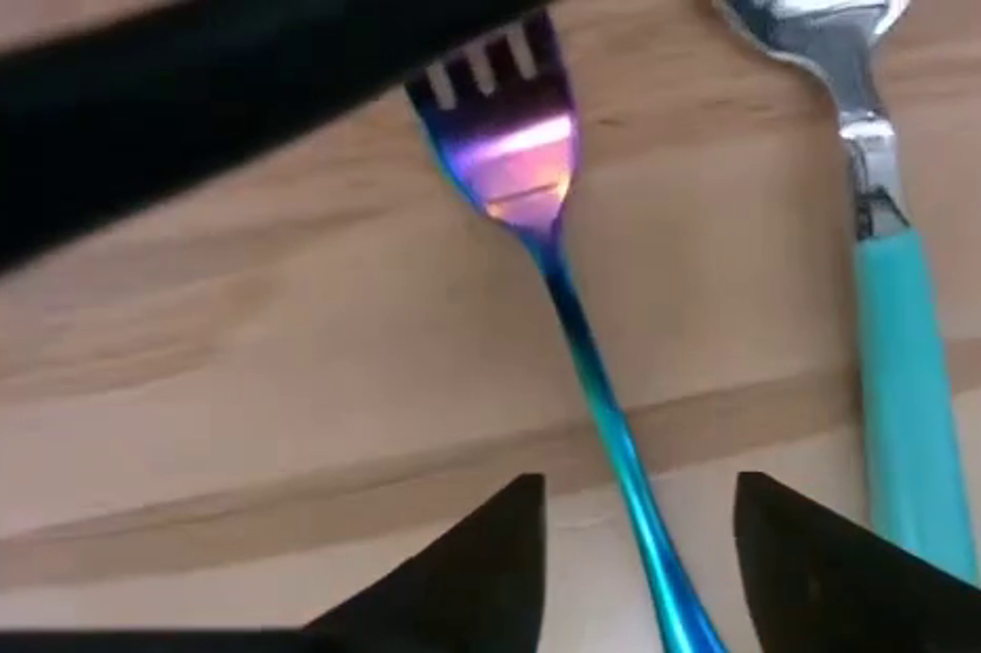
- if the hand moves 3 cm straight ahead, does it still fall short of the iridescent blue-purple fork at [537, 190]
True or false?
- false
- if the hand moves 3.4 cm straight ahead, does it still fall short of the teal-handled spoon at [897, 317]
True or false?
- false
- sideways offset the iridescent blue-purple fork at [537, 190] vs gripper
(Unit: cm)
- 1.8 cm to the left
